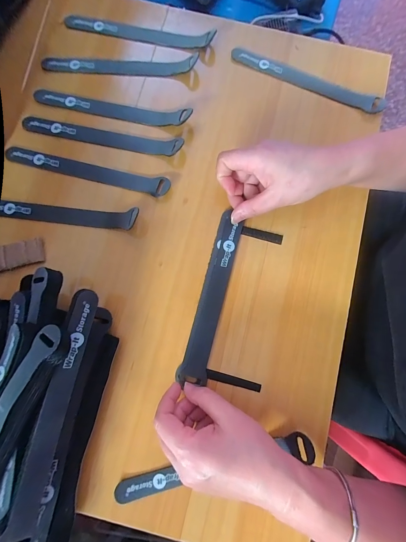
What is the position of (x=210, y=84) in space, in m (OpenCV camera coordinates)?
(0.011, -0.251, 0.342)

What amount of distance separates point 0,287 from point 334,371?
0.384 m

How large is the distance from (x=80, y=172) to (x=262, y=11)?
49.8 centimetres

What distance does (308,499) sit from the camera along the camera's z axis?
0.189m

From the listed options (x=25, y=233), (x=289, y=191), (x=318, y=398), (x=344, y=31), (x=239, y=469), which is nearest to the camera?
(x=239, y=469)

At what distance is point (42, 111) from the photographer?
0.333m

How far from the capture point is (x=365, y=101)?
12.53 inches

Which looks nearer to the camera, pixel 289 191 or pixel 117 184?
pixel 289 191

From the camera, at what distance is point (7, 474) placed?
0.686 ft

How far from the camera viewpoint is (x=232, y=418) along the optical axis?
220mm

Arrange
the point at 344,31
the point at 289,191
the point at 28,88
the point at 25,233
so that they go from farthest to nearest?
the point at 344,31 > the point at 28,88 > the point at 25,233 > the point at 289,191

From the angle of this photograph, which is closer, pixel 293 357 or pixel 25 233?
pixel 293 357

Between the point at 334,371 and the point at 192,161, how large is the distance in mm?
291

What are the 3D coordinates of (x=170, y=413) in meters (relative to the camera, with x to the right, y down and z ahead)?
(-0.028, 0.126, 0.224)

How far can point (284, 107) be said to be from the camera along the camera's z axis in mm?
327

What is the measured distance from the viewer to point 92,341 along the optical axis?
0.253 m

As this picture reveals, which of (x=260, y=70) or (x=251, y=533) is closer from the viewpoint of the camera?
(x=251, y=533)

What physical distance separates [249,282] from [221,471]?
6.63 inches

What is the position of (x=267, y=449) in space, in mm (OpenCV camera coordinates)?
(51, 143, 204)

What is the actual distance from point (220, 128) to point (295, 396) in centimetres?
33.1

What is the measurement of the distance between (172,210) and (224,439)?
0.234 meters

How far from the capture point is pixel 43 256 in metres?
0.297

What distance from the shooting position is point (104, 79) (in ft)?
1.128
